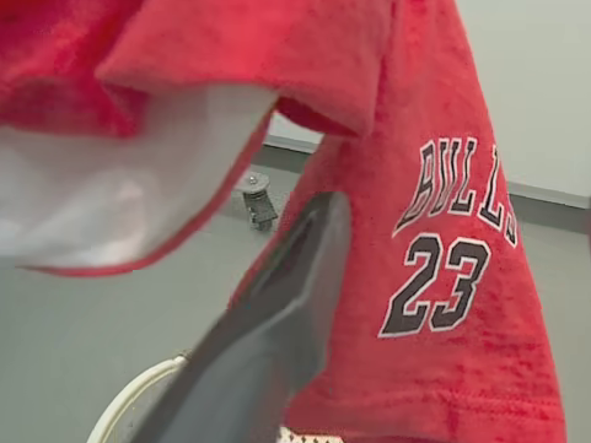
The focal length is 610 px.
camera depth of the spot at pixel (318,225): 9.9 cm
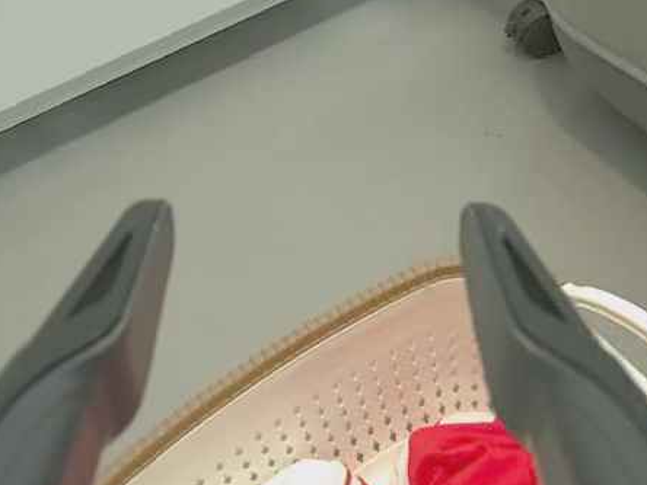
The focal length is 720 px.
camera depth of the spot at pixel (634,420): 7.5 cm
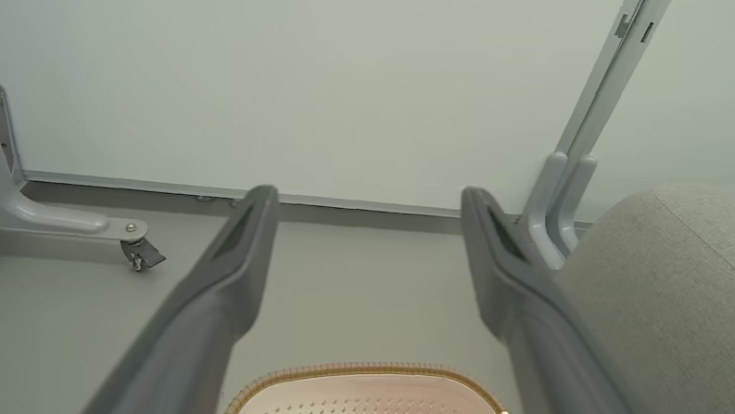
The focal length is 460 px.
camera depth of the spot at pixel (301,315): 73.1 cm
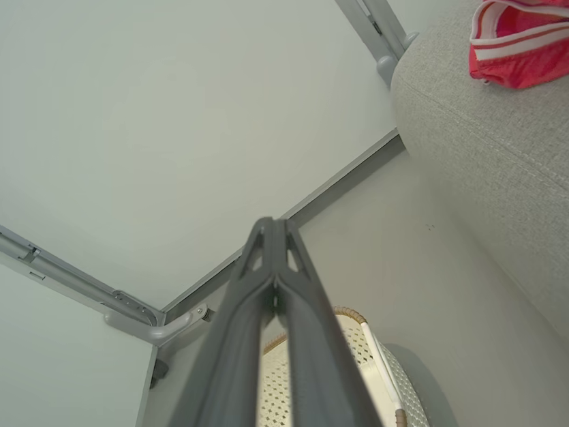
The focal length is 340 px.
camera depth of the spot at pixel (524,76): 25.5 cm
